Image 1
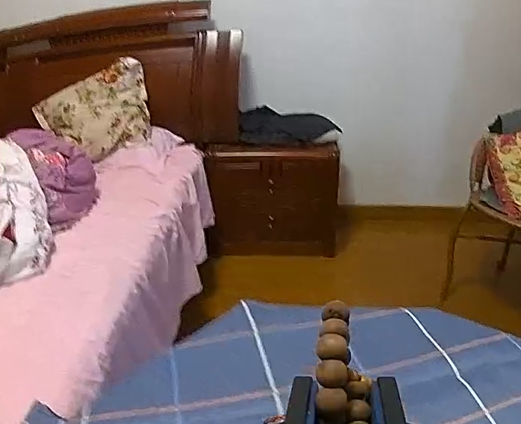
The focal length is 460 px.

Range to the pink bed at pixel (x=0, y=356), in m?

0.67 m

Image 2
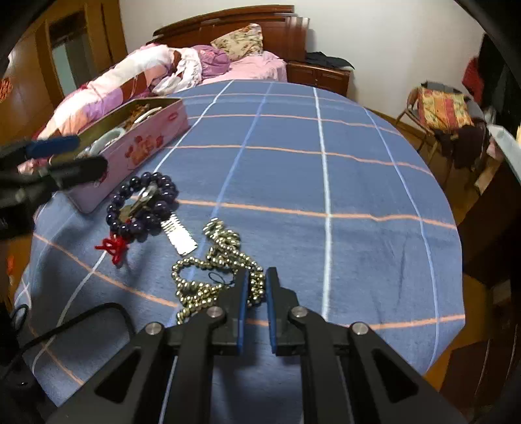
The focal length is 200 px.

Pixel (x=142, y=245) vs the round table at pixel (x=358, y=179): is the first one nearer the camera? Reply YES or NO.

YES

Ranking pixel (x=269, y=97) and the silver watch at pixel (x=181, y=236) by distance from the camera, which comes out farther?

pixel (x=269, y=97)

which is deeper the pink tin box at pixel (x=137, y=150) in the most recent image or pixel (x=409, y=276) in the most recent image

the pink tin box at pixel (x=137, y=150) in the most recent image

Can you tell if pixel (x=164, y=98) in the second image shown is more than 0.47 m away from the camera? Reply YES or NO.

NO

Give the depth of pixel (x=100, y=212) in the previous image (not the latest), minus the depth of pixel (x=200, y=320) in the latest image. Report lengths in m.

1.20 m

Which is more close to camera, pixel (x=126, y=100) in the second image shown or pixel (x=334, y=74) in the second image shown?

pixel (x=126, y=100) in the second image shown

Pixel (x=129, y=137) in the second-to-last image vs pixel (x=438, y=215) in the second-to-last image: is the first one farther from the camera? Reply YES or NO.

NO

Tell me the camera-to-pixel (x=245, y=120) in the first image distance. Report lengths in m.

2.00 m

